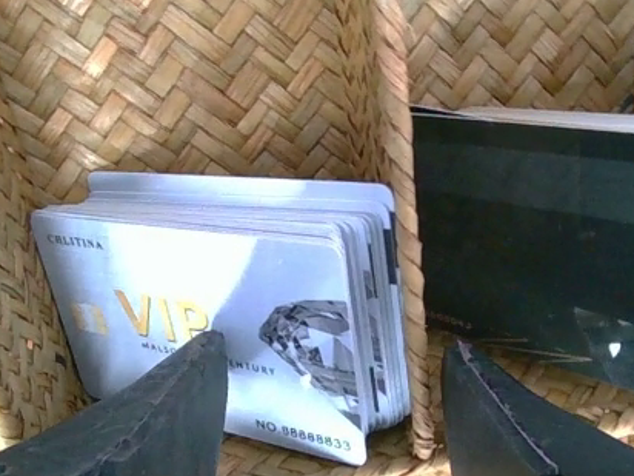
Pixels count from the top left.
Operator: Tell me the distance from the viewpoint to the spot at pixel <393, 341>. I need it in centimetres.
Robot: 12.9 cm.
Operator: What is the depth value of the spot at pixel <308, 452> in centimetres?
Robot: 14.0 cm.
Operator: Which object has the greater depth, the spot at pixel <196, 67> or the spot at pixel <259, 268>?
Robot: The spot at pixel <196, 67>.
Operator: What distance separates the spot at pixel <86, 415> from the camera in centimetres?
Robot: 9.2 cm.
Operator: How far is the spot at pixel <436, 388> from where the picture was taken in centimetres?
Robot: 13.8 cm.
